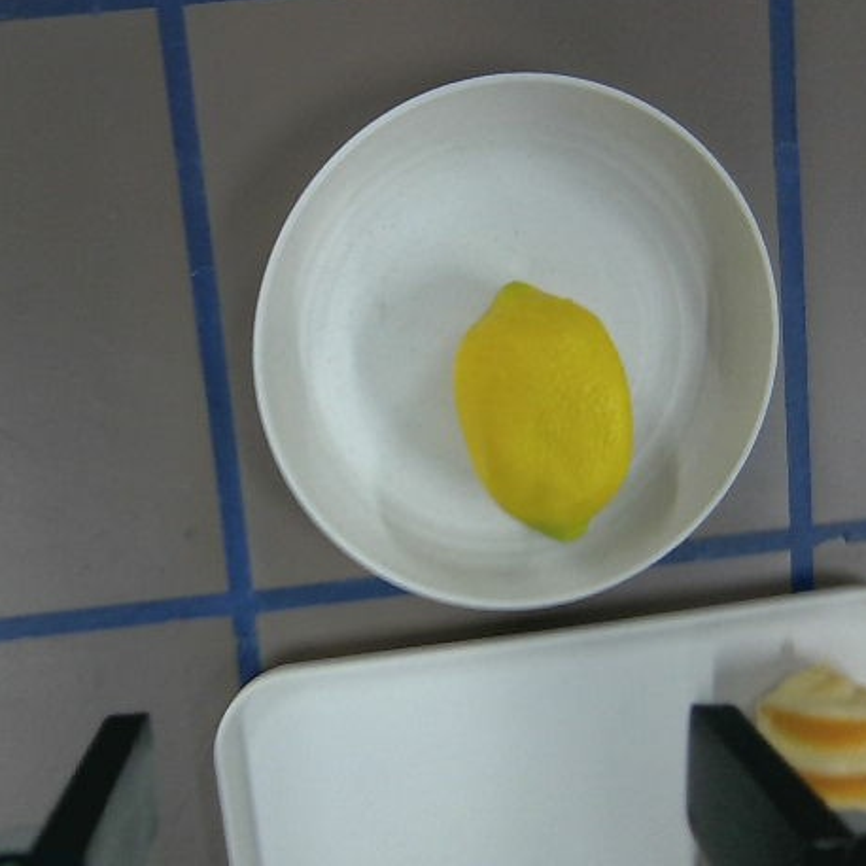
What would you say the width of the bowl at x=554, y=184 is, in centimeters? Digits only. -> 19.7
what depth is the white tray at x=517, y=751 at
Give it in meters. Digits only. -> 0.376
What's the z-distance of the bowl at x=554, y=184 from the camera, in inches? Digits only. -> 13.3
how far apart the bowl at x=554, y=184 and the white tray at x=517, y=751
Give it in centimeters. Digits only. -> 23.6
